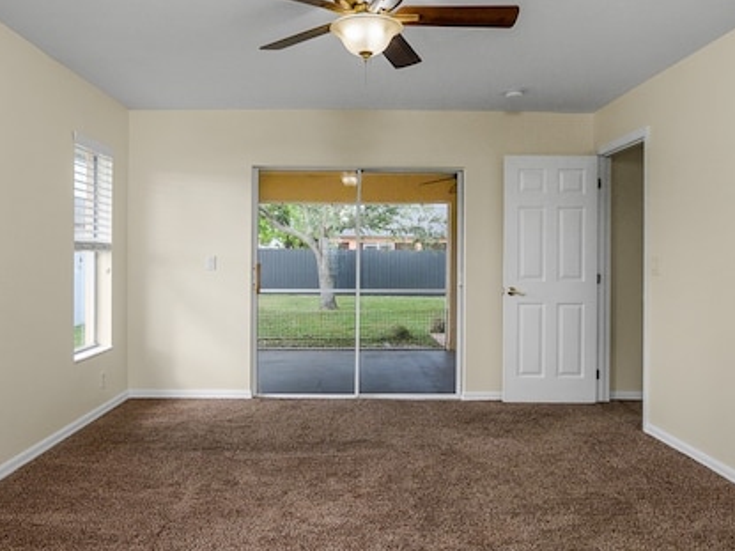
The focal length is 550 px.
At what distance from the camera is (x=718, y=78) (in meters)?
3.15

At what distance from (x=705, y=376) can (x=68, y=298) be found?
405 cm

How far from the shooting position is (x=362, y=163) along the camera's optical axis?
470 centimetres

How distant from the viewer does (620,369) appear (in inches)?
190

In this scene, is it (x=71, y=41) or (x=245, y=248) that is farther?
(x=245, y=248)

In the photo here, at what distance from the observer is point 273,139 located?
467 cm

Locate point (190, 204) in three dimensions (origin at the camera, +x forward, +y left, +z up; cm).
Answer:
(466, 151, 61)

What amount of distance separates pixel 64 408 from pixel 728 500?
3.91 m

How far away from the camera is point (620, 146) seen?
168 inches

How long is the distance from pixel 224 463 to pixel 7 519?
1.09 meters

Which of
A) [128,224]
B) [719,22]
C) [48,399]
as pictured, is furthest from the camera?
[128,224]

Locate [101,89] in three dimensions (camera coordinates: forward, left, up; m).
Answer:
(4.05, 1.99, 1.39)

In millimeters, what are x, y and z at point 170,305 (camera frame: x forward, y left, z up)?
(4673, 1679, -254)

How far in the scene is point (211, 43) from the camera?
125 inches

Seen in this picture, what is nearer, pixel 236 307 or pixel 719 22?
pixel 719 22

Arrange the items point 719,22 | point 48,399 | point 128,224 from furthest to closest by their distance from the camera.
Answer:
point 128,224
point 48,399
point 719,22

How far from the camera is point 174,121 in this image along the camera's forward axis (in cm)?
463

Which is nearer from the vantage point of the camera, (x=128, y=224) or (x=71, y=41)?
(x=71, y=41)

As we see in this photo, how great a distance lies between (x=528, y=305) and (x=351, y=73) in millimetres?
2383

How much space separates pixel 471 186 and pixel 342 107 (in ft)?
4.21

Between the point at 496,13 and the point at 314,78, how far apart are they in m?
1.80

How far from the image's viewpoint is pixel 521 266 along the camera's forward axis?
4654 millimetres

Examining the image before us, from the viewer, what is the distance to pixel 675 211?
11.8 ft
